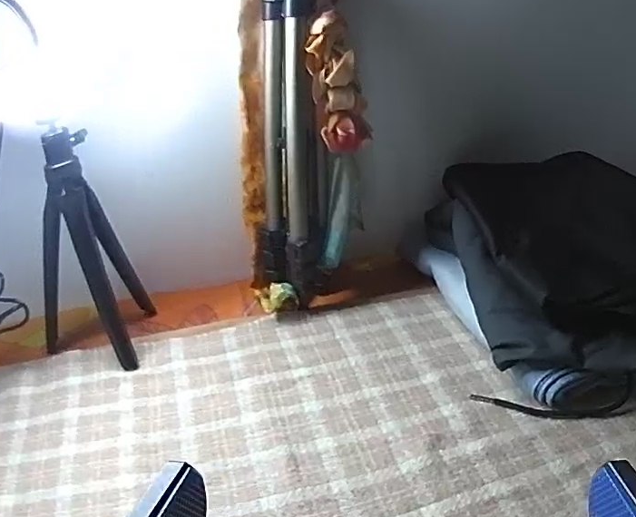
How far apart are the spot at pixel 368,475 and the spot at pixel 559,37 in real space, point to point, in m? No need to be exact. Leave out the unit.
0.44

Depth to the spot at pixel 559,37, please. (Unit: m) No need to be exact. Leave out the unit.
0.49

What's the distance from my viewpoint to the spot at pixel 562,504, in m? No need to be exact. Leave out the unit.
0.29

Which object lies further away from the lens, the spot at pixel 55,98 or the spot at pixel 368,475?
spot at pixel 55,98

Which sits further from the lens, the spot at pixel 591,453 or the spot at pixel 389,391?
spot at pixel 389,391

